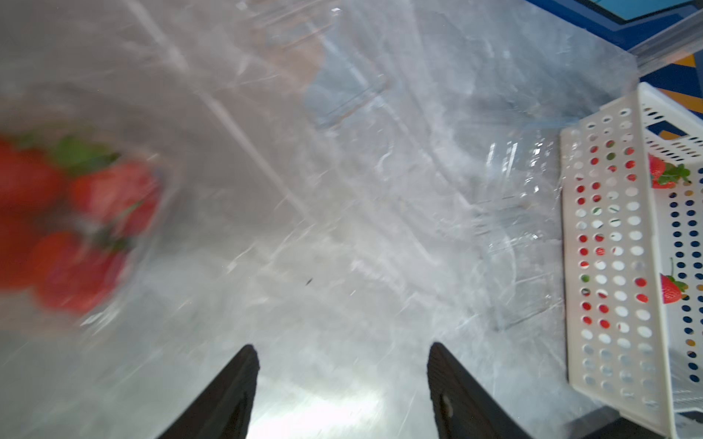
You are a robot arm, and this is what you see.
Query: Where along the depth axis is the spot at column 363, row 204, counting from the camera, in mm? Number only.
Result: 229
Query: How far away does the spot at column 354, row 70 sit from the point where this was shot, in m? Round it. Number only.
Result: 0.24
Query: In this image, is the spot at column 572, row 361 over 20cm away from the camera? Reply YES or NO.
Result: YES
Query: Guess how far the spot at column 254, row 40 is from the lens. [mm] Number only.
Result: 210
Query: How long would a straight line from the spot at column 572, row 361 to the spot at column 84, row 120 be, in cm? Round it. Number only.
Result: 51
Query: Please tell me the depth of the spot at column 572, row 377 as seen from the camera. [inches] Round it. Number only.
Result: 12
